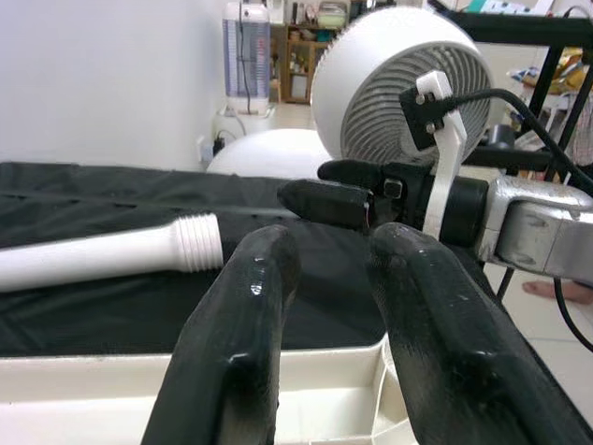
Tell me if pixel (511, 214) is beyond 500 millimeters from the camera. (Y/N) N
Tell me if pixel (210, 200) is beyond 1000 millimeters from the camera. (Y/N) N
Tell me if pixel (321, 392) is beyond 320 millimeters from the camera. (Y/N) N
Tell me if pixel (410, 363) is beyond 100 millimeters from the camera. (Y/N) N
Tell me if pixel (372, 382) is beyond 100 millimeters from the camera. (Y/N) Y
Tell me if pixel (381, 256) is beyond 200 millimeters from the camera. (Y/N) N
